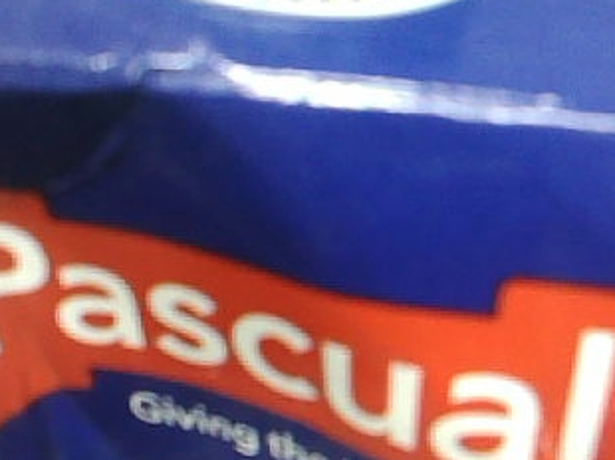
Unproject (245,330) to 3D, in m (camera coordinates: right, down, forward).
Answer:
(-0.004, 0.007, 0.065)

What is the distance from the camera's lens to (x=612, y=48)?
56mm

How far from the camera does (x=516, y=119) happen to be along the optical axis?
0.174 feet

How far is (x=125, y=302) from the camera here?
0.066 meters

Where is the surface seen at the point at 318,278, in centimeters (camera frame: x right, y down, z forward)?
(0.1, 0.3, 6.0)

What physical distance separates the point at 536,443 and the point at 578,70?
0.079 feet

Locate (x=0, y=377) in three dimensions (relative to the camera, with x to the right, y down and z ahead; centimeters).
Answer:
(-2.2, 1.0, 6.9)

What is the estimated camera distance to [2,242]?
0.064 metres

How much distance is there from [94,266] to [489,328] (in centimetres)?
2.6

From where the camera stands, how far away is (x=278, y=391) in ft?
0.221

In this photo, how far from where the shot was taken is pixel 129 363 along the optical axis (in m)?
0.069

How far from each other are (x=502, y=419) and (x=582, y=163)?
0.059 ft

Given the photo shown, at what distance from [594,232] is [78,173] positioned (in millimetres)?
30

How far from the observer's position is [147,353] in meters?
0.068

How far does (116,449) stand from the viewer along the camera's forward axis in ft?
0.239

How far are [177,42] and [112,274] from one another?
17mm

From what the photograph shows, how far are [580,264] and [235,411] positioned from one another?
0.089 feet

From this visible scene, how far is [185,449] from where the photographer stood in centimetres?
7.2
